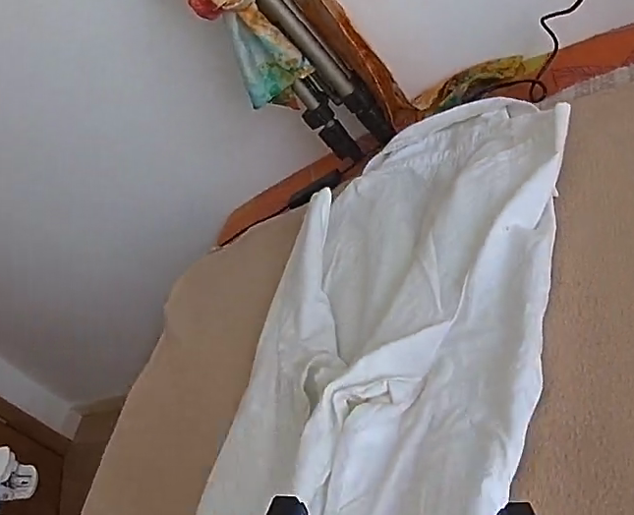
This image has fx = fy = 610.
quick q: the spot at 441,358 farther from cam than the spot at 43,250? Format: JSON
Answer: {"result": false}
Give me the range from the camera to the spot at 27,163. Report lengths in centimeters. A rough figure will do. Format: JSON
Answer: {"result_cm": 89}
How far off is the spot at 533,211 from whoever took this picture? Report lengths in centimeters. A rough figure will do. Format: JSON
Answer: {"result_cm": 36}
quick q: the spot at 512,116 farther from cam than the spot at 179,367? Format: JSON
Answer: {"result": false}
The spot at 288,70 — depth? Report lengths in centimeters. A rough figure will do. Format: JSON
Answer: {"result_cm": 55}
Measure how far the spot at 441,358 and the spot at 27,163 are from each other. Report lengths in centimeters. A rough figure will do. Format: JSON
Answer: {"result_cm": 80}
